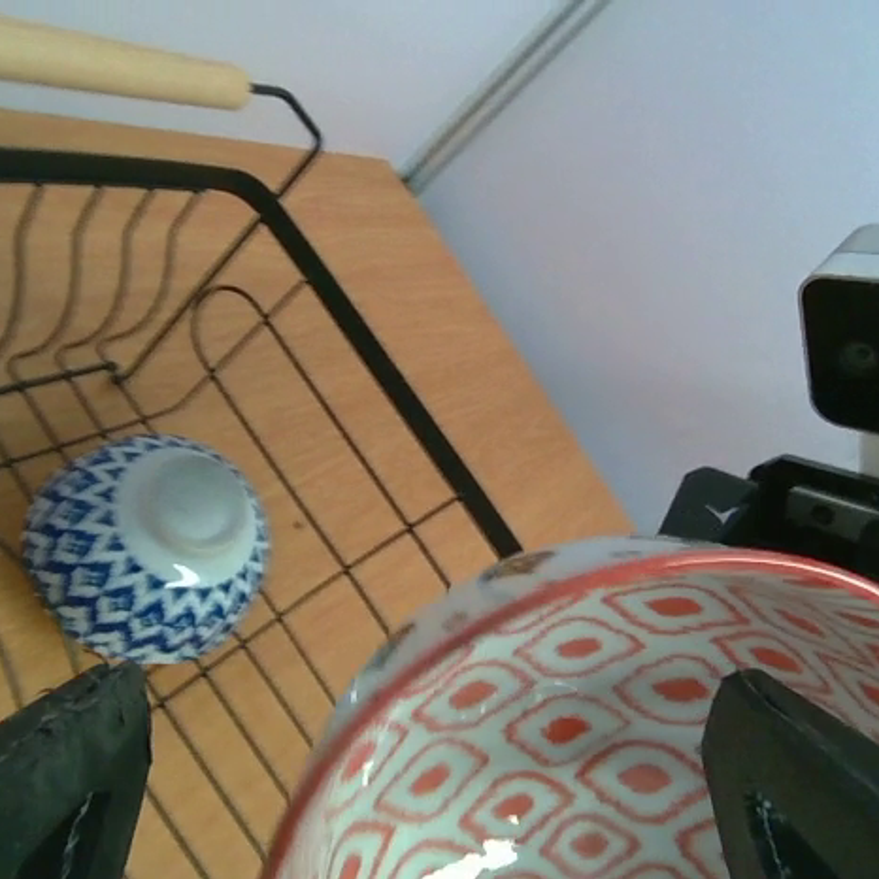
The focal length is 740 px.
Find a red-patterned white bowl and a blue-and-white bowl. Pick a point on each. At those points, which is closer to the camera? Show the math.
Red-patterned white bowl: at (508, 759), depth ≈ 15.0 cm
Blue-and-white bowl: at (148, 546), depth ≈ 31.7 cm
Comparison: 15.0 < 31.7
Closer: red-patterned white bowl
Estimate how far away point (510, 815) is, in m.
0.150
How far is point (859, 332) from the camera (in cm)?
16.2
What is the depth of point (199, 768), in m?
0.354
